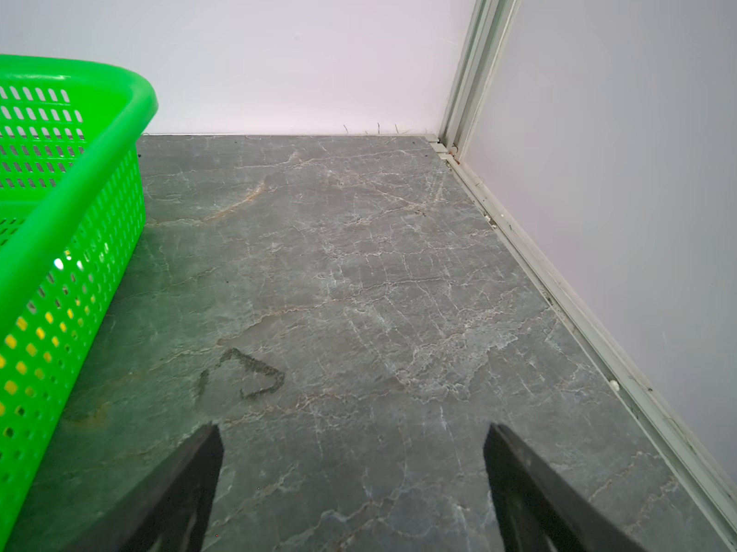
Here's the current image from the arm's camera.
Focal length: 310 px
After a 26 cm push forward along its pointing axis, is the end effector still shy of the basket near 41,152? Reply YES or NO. NO
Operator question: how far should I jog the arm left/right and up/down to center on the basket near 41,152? left by 23.0 cm, then up by 5.4 cm
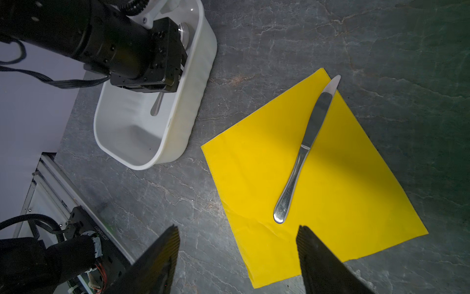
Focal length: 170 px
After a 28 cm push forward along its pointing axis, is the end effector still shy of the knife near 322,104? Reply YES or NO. NO
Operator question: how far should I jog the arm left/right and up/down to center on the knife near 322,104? right by 10.9 cm, then up by 3.2 cm
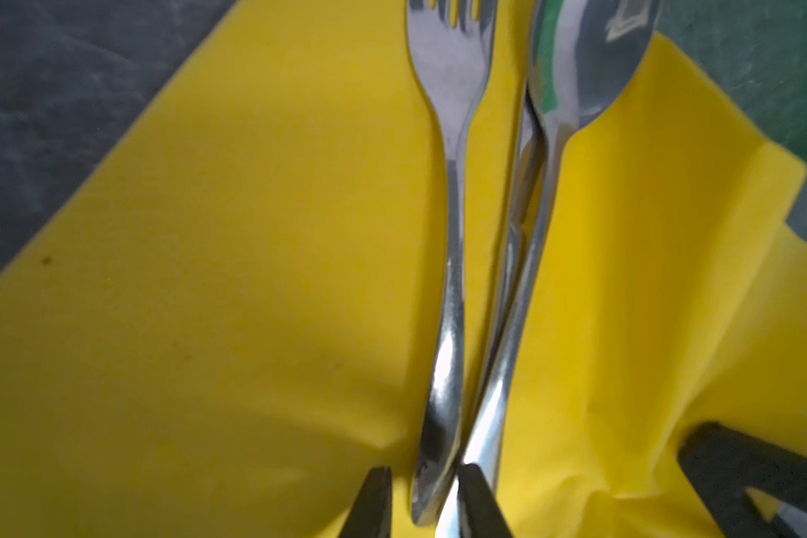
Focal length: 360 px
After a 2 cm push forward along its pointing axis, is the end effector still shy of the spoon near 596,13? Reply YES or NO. YES
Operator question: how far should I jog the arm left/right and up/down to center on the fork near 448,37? right by 0.8 cm, then up by 9.8 cm
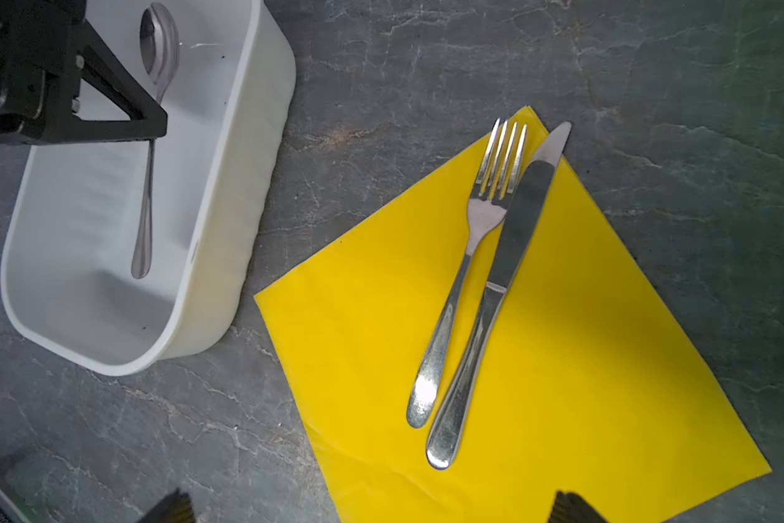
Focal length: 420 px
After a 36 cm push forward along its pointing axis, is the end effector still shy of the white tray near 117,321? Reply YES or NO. NO
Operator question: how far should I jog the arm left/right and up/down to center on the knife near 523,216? right by 8.7 cm, then up by 1.2 cm
